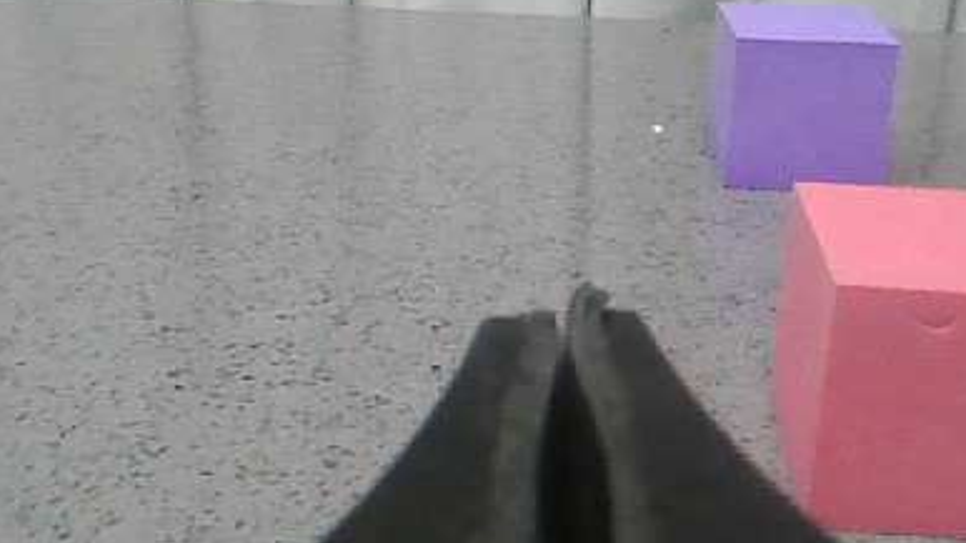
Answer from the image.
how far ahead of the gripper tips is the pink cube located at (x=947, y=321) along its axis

13.1 centimeters

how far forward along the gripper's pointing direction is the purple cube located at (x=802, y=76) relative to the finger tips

33.5 centimeters

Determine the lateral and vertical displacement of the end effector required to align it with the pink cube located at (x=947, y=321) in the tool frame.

right by 8.4 centimeters, then down by 6.0 centimeters

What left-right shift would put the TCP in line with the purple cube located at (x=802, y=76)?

right by 9.6 centimeters

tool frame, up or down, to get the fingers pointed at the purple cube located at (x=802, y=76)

down

